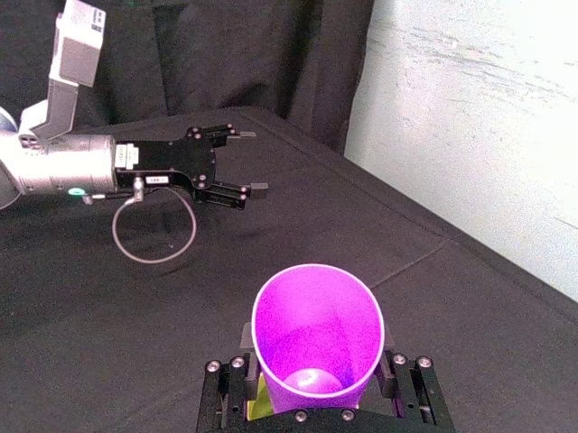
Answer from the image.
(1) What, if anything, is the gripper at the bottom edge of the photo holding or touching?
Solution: The gripper is holding a purple cup between its fingers.
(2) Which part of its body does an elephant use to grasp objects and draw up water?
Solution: An elephant uses its trunk to grasp objects and draw up water.
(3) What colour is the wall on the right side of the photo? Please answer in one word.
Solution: White
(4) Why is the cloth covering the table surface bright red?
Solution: The cloth covering the table surface is not bright red; it is black or dark grey.
(5) How far back from the lens is the surface at x=24, y=261 (metres)?
Solution: 0.401 metres
(6) What's the range from the camera to the surface at x=28, y=170 (metres)?
Solution: 0.307 metres
(7) Please tell me the depth of the surface at x=185, y=29 as seen from the camera. In metres, please.
Solution: 0.713 metres
